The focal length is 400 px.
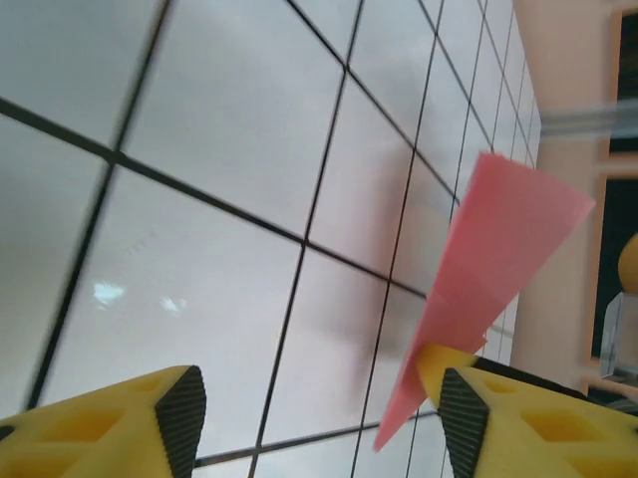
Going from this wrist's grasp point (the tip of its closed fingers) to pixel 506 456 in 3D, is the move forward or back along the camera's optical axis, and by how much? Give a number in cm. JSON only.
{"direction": "back", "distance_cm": 3.1}

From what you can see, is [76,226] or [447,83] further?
[447,83]

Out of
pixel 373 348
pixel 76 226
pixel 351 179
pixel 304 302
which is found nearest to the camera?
pixel 76 226

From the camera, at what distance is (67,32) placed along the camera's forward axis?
0.108 metres

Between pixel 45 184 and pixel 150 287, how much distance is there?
45mm

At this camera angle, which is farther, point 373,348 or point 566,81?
point 566,81

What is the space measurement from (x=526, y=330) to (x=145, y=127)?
71.0 centimetres

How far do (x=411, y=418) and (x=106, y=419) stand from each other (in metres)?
0.301

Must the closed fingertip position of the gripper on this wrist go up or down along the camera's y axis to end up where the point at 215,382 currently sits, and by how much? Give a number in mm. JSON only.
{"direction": "down", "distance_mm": 23}

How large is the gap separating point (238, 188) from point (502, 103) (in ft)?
1.475

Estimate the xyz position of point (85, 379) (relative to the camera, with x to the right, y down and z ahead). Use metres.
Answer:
(-0.070, 0.042, 0.119)

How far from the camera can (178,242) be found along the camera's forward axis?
0.464 feet

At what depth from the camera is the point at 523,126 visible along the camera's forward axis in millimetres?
608

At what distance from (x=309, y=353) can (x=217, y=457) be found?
6.6 centimetres

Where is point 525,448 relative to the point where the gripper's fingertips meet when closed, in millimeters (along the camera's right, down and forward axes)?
(30, -3, -35)

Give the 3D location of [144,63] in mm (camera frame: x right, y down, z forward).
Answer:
(-56, -57, 126)

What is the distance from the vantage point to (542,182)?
0.229 m

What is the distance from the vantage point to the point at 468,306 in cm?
22.8

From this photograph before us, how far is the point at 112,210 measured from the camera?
12.2cm

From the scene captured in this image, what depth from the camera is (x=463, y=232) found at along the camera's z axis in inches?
9.12

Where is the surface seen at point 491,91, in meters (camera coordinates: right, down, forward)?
(0.201, -0.173, 0.450)

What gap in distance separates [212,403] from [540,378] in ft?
0.507

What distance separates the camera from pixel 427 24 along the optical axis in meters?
0.295

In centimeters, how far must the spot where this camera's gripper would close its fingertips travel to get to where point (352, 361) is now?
15.7

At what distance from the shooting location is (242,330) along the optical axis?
169mm

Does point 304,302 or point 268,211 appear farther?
point 304,302

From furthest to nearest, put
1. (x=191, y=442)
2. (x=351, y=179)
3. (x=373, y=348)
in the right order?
1. (x=373, y=348)
2. (x=351, y=179)
3. (x=191, y=442)
